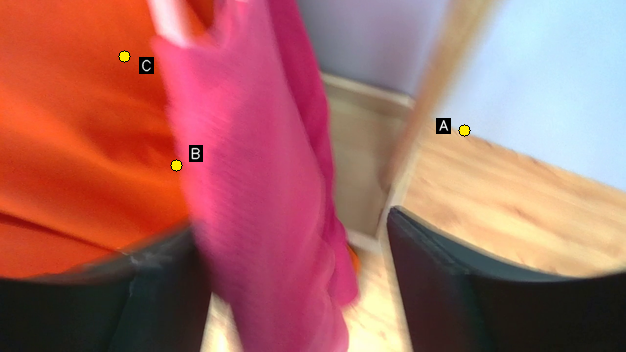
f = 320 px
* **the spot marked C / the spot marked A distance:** 48 cm
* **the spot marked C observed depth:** 25 cm
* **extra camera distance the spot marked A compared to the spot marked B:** 20 cm
